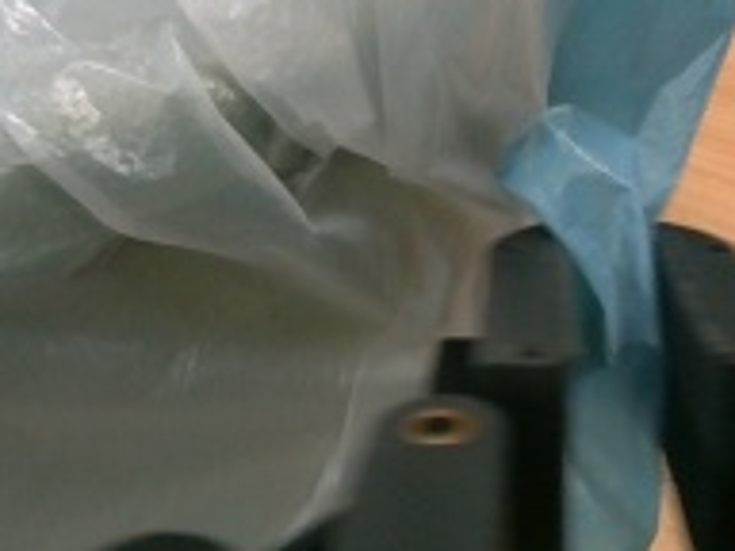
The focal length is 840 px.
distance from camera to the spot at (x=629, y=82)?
Roughly 12.7 cm from the viewpoint.
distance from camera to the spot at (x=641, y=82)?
Roughly 12.6 cm from the viewpoint.
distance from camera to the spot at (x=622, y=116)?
Roughly 13.0 cm from the viewpoint.
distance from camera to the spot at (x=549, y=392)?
Roughly 7.7 cm from the viewpoint.
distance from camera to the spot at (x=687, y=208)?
Roughly 38.3 cm from the viewpoint.
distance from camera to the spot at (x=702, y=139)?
Roughly 43.0 cm from the viewpoint.
